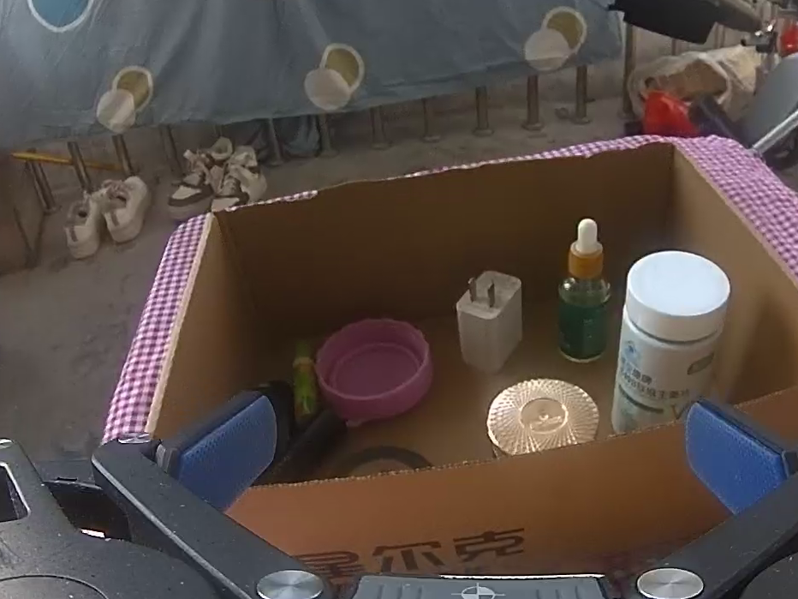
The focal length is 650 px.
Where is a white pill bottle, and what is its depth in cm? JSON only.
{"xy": [672, 341], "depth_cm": 28.5}
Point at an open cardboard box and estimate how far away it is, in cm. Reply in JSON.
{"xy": [548, 508], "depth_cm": 24.2}
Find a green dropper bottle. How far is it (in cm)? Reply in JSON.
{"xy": [584, 307], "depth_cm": 37.0}
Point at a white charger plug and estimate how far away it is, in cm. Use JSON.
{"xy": [490, 320], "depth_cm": 36.9}
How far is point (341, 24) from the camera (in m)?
1.46
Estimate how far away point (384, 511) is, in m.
0.23
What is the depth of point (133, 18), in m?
1.31
